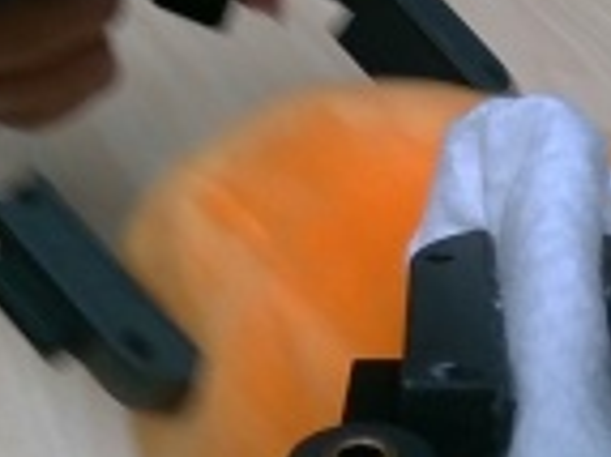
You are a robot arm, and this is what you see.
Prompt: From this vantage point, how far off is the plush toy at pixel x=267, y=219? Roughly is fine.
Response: about 13 centimetres

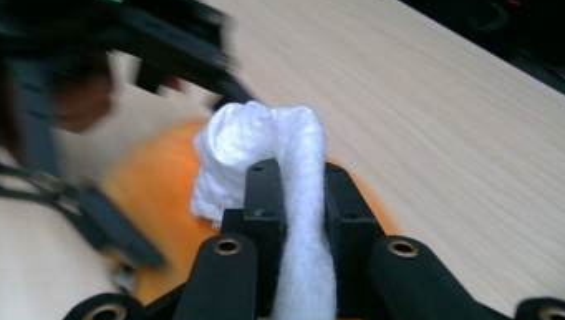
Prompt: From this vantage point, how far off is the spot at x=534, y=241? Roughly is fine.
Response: about 29 centimetres

